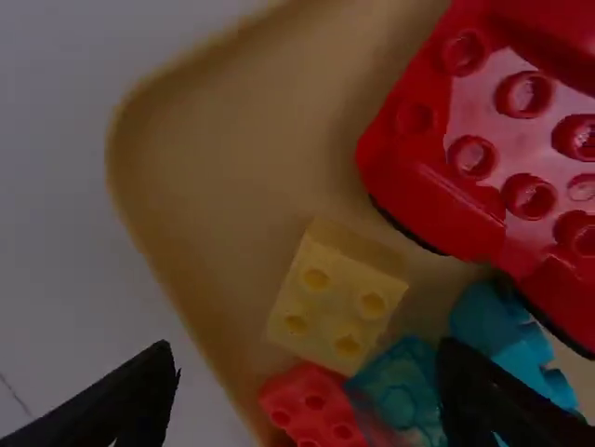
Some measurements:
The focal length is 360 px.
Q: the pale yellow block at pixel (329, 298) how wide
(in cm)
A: That'd be about 3.4 cm.
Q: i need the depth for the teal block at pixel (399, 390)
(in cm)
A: Depth: 12.2 cm.
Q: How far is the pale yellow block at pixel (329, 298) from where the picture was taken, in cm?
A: It's 11.0 cm away.
